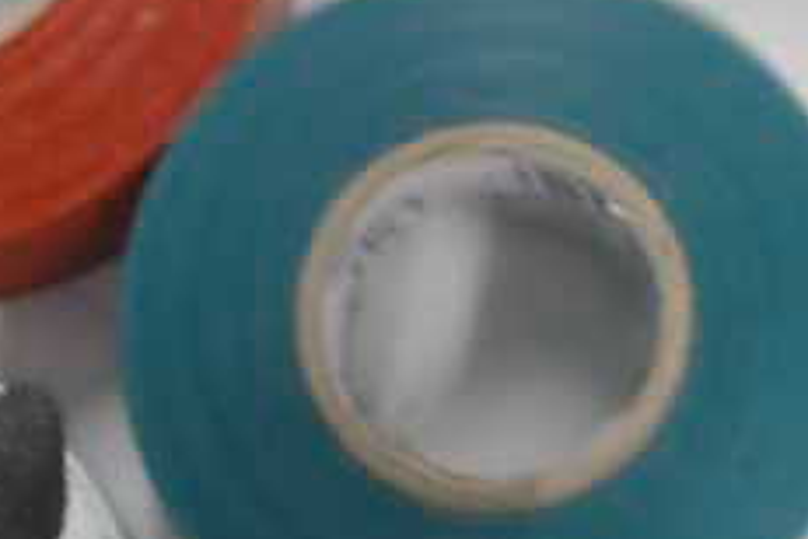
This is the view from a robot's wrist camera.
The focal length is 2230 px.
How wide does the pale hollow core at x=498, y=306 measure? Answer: approximately 3.6 centimeters
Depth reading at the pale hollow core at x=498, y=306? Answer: approximately 21.9 centimeters
